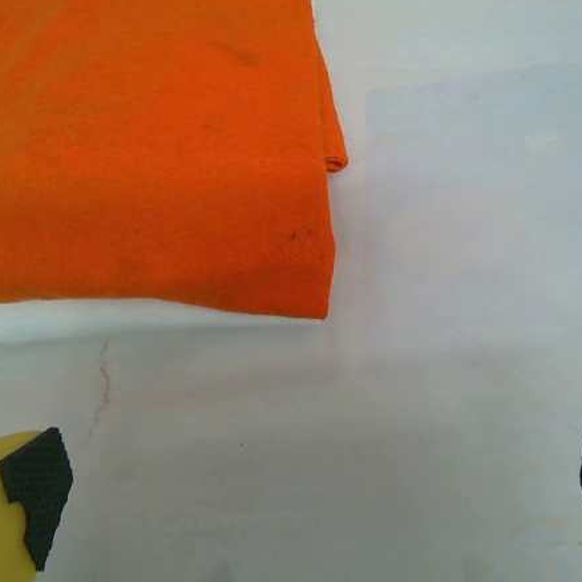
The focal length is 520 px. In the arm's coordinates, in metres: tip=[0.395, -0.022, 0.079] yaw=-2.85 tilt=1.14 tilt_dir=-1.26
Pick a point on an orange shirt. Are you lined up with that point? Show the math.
Orange shirt: pixel (100, 130)
Going straight down, the gripper lands at: (334, 538)
Error right in the image ~ -0.079 m
Error up in the image ~ 0.122 m
Image right, in the arm's axes = (cos(yaw), sin(yaw)) = (cos(-2.85), sin(-2.85)) = (-0.958, -0.287)
Image up, in the arm's axes = (-sin(yaw), cos(yaw)) = (0.287, -0.958)
Move = error right * image right + error up * image up = -0.079 * (-0.958, -0.287) + 0.122 * (0.287, -0.958) = (0.111, -0.094) m
Goal = tip + move = (0.395, -0.022) + (0.111, -0.094) = (0.506, -0.116) m
Length of the move = sqrt(0.111**2 + (-0.094)**2) = 0.145 m
Lined up (within 0.02 m)? 0.145 >= 0.02, so no
